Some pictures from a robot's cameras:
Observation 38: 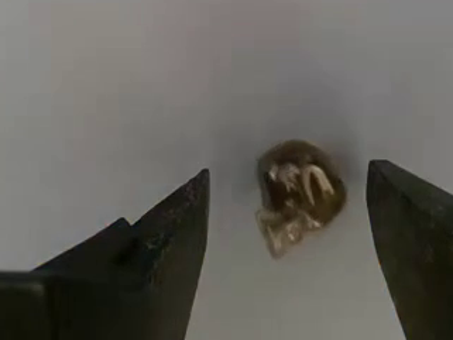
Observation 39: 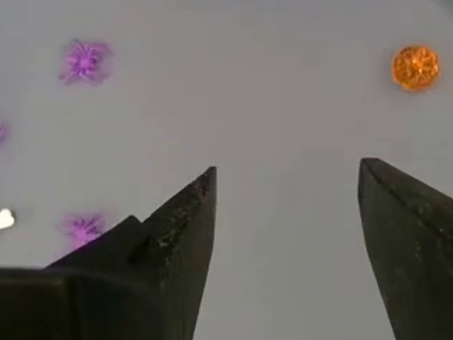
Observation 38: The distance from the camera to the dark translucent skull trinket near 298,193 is ten centimetres.
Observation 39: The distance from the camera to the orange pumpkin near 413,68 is twenty-three centimetres.
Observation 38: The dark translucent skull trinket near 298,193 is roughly two centimetres across.
